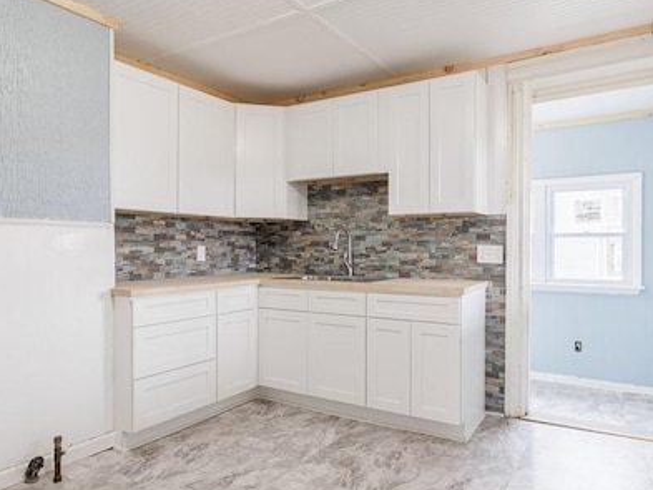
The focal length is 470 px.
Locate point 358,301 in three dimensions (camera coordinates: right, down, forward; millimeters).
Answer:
(208, 369, 3023)

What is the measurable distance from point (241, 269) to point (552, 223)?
9.73ft

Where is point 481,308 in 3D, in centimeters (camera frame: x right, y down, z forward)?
(103, 42, 309)

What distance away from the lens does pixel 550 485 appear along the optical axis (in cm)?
217

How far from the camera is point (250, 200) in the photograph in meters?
3.73

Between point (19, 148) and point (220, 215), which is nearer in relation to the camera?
point (19, 148)

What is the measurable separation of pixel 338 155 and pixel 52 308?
212cm

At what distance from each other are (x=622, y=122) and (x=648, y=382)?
2.25m

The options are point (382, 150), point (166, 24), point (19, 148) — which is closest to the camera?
point (19, 148)

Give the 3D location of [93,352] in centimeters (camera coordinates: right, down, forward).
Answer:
(-129, 60, 262)

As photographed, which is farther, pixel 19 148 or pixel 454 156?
pixel 454 156

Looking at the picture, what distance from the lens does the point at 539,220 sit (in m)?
4.49

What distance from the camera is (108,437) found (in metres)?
2.66

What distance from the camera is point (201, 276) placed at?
371cm

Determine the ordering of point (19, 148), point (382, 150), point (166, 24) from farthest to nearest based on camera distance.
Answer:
1. point (382, 150)
2. point (166, 24)
3. point (19, 148)

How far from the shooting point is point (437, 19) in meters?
2.69

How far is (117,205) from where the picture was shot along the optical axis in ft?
9.49

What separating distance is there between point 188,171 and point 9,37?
4.16 ft

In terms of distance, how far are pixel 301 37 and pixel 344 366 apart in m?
2.12

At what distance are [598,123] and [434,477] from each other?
3.51 metres

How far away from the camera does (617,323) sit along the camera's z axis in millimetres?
3991

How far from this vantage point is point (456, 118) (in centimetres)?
306

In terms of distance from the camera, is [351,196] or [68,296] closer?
[68,296]
